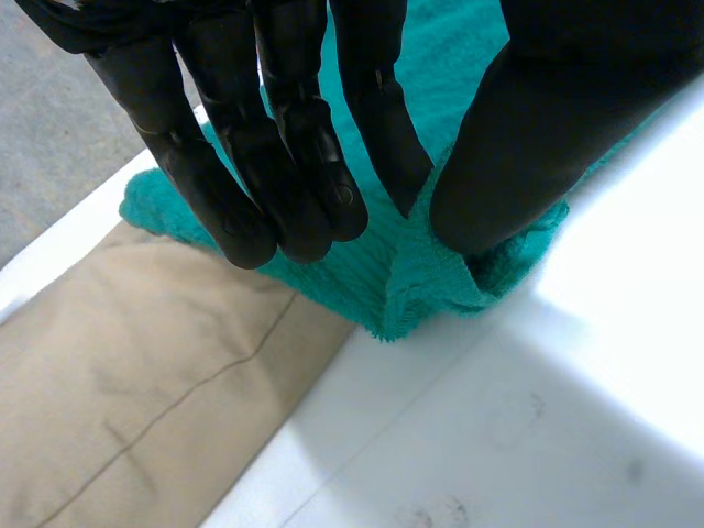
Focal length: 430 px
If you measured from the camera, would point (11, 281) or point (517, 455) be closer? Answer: Point (517, 455)
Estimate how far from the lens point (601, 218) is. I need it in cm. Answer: About 14.7 cm
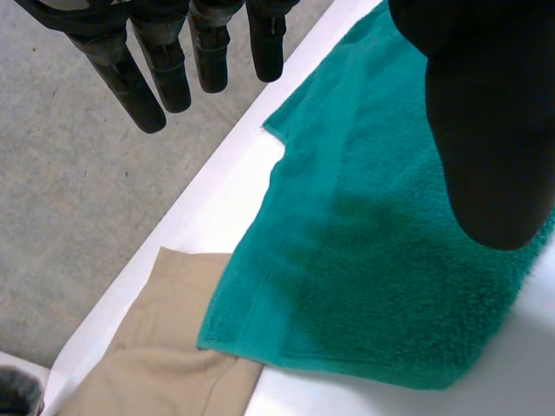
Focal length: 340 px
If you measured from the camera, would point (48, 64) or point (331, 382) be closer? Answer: Point (331, 382)
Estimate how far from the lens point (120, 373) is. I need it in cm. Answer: About 29.8 cm
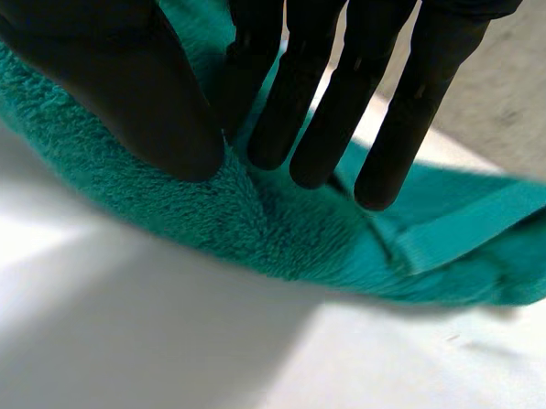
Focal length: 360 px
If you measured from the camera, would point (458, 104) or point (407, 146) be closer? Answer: Point (407, 146)
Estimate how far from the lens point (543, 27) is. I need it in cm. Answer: About 52.1 cm
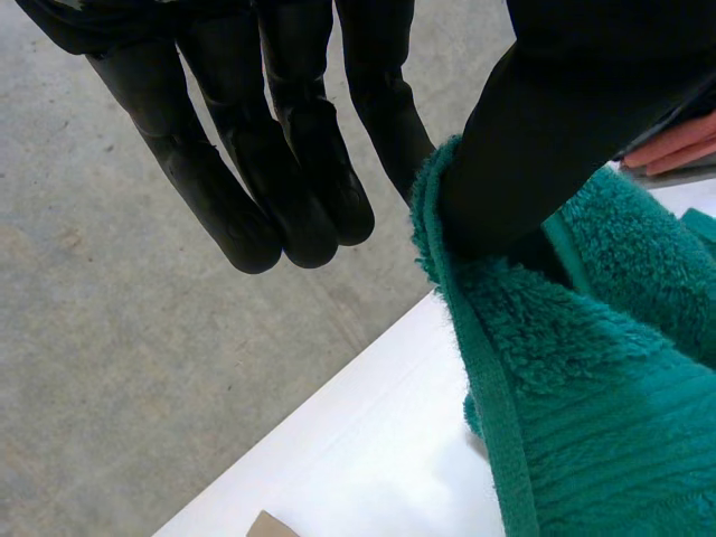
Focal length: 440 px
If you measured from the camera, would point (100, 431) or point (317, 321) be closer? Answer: Point (100, 431)
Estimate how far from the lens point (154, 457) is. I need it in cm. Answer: About 64.4 cm
